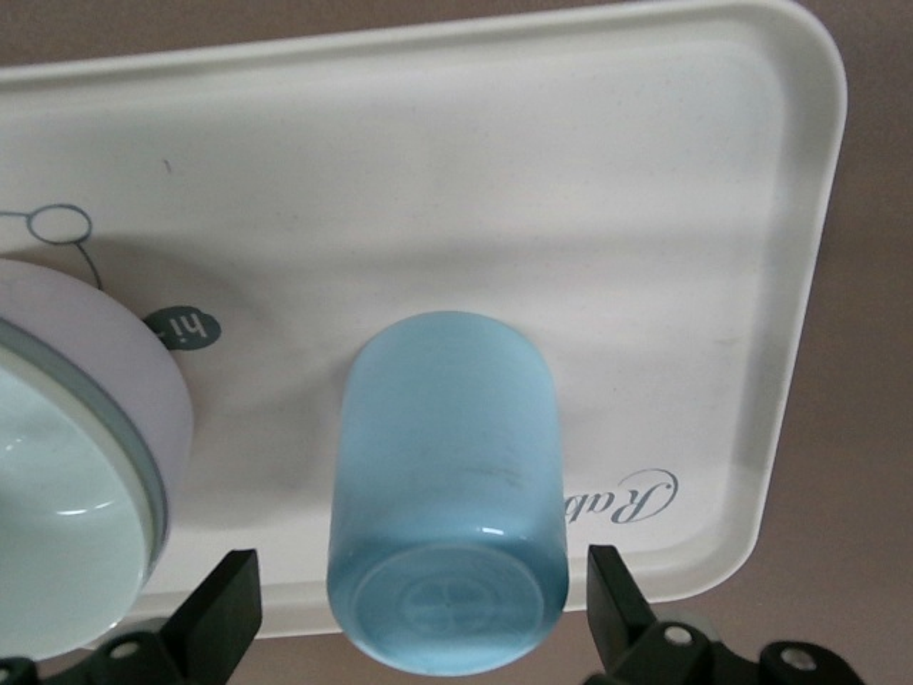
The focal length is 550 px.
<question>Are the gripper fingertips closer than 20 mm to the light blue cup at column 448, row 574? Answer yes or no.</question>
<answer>no</answer>
